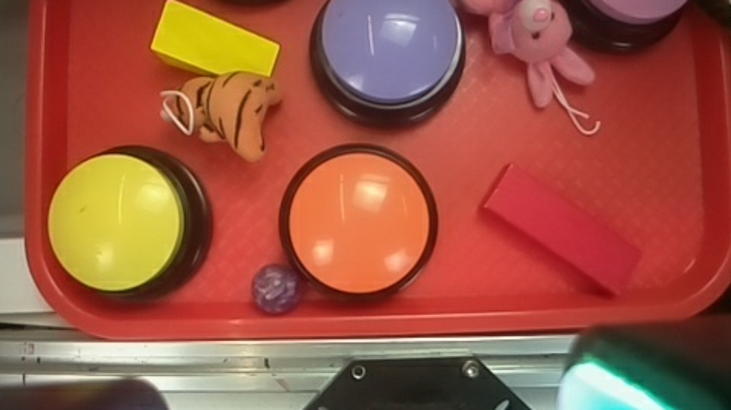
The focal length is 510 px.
- breadth of the orange button: 7.9 centimetres
- deeper object, the red tray vs the orange button: The red tray
- the small orange plush tiger depth: 24.7 centimetres
